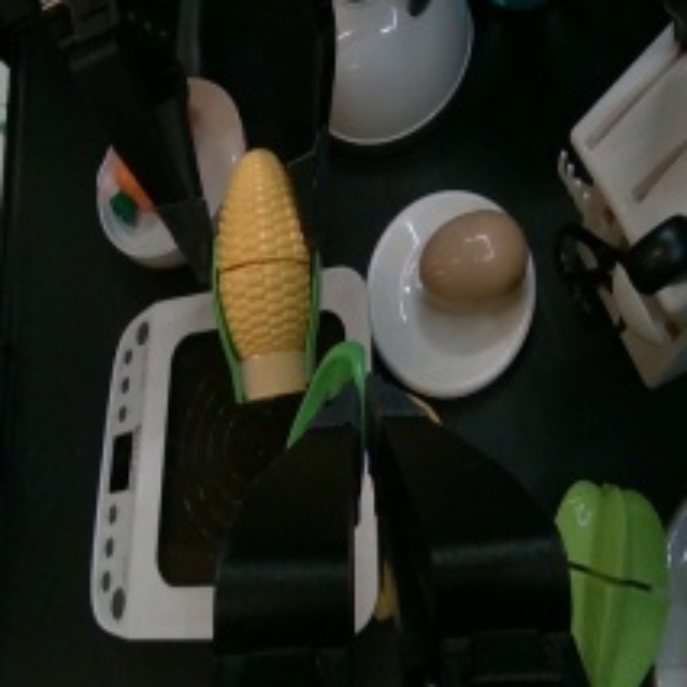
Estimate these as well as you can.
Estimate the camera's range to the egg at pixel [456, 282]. 27.6 cm.
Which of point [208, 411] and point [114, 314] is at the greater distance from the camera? Point [114, 314].
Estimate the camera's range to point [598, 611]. 21.2 cm.
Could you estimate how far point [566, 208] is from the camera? 29.9 cm.
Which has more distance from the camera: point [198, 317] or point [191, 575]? Point [198, 317].
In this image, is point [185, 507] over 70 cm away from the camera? No.
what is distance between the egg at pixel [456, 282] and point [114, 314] 24.8 cm.
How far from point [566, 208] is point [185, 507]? 25.5 cm.
